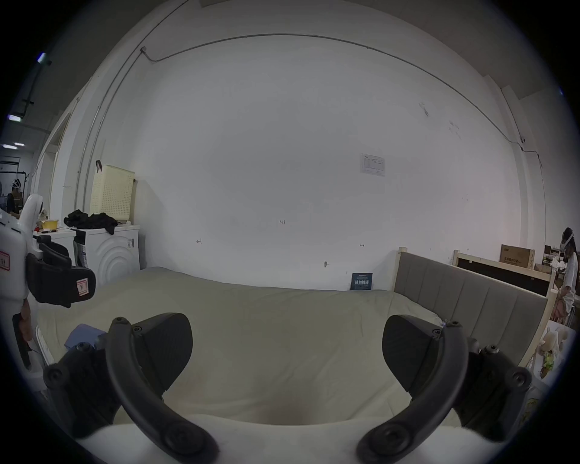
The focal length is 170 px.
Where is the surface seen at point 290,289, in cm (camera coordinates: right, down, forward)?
(-0.1, 39.2, 114.4)

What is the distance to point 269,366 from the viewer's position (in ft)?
1.444

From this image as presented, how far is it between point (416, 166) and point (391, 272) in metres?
0.967

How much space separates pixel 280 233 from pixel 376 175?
873 millimetres

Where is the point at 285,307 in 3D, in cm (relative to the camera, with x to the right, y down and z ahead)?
(-2.4, 40.4, 87.3)

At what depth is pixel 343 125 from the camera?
1.168 m

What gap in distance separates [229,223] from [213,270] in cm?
38.7

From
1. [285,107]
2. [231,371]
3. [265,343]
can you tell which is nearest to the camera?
[231,371]

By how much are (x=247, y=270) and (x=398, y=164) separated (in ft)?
4.877

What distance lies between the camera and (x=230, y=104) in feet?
3.777

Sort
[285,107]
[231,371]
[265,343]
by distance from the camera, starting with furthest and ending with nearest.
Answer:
[285,107] → [265,343] → [231,371]

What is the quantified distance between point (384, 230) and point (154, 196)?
195.8 centimetres

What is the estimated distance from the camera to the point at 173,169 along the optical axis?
1.181m

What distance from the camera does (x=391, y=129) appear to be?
3.837 feet

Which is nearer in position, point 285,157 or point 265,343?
point 265,343

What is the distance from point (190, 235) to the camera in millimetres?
1209

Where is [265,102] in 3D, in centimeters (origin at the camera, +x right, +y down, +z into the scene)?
(-20.9, -108.0, 115.2)

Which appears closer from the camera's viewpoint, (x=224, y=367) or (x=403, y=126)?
(x=224, y=367)

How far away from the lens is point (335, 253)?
4.009 feet

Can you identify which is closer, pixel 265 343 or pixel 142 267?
pixel 265 343

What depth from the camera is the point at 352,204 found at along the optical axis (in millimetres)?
1204

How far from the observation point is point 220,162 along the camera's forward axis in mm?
1183

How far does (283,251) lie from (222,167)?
789 mm
